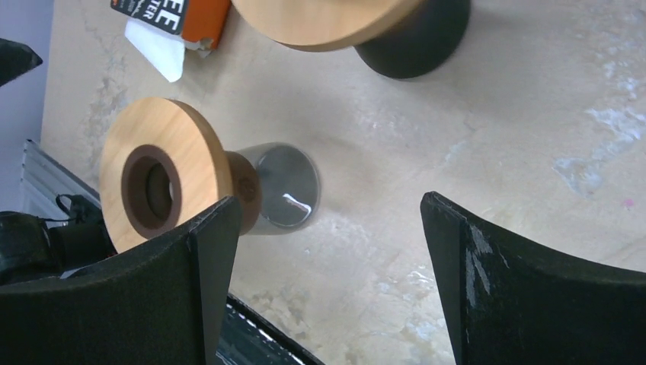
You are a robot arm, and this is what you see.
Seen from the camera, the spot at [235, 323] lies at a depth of 37.2 centimeters.
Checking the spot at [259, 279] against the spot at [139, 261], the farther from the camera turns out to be the spot at [259, 279].
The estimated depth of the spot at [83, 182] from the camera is 52.8 centimeters.
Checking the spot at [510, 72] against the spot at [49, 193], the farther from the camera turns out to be the spot at [49, 193].
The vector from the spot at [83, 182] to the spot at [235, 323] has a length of 36.7 centimeters.
